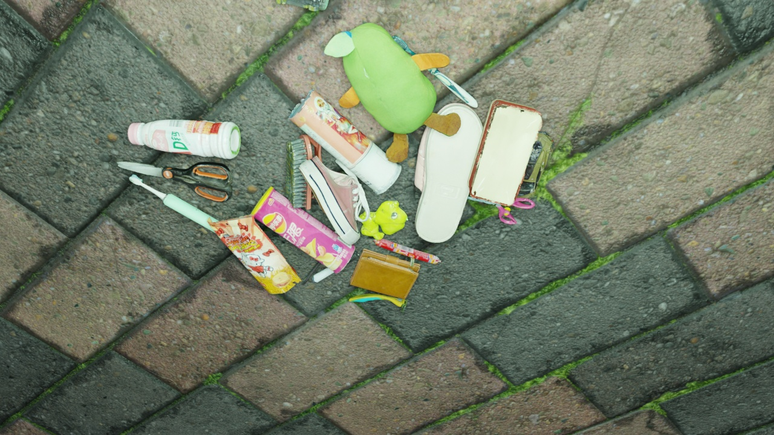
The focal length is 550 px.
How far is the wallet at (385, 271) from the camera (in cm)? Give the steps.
Edges: (356, 266), (414, 282)
Physical size across the line of sight ~ 13.2 cm
Size in pixels = sqrt((414 - 356)**2 + (282 - 266)**2) = 60 px
Depth = focal length * physical size / size in pixels = 550 * 13.2 / 60 = 121.0 cm
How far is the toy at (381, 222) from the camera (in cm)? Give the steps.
Edges: (362, 234), (401, 209)
Physical size across the line of sight ~ 9.5 cm
Size in pixels = sqrt((401 - 362)**2 + (234 - 209)**2) = 46 px
Depth = focal length * physical size / size in pixels = 550 * 9.5 / 46 = 113.6 cm
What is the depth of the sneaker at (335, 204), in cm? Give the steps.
Edges: (314, 156), (359, 237)
Physical size across the line of sight ~ 17.6 cm
Size in pixels = sqrt((359 - 314)**2 + (237 - 156)**2) = 93 px
Depth = focal length * physical size / size in pixels = 550 * 17.6 / 93 = 104.1 cm
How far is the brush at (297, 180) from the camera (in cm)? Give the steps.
Edges: (304, 134), (302, 207)
Physical size across the line of sight ~ 13.9 cm
Size in pixels = sqrt((304 - 302)**2 + (207 - 134)**2) = 73 px
Depth = focal length * physical size / size in pixels = 550 * 13.9 / 73 = 104.7 cm
